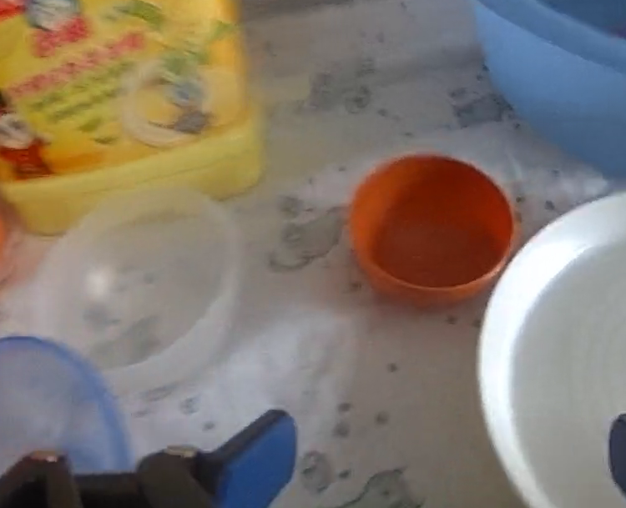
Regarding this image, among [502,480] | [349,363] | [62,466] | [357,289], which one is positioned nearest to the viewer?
[62,466]

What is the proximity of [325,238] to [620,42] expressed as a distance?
0.501ft

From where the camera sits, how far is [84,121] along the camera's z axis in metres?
0.272

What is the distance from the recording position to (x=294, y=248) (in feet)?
0.925

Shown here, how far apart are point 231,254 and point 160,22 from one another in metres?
0.103

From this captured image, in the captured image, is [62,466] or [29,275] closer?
[62,466]

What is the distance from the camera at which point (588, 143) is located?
273mm

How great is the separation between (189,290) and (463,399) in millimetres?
131

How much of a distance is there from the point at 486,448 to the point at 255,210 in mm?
160

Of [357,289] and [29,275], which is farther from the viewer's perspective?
[29,275]

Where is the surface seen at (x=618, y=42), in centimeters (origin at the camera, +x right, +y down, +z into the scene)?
(10.9, -8.0, 19.9)

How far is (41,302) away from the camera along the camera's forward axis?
0.248m

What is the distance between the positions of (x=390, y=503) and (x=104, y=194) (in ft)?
0.658

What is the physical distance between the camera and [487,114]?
1.064 ft

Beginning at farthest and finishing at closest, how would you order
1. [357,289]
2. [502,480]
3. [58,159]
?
[58,159] → [357,289] → [502,480]

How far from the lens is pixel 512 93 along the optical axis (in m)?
0.302

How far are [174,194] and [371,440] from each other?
0.457 ft

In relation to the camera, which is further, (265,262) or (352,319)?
(265,262)

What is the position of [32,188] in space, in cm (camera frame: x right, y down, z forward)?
(-14.8, -3.3, 29.8)

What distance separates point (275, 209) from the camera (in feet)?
0.990

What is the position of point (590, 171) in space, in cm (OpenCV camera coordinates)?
(13.6, -4.2, 28.2)

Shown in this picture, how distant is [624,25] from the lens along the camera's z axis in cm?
36.0

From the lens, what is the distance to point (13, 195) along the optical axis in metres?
0.306
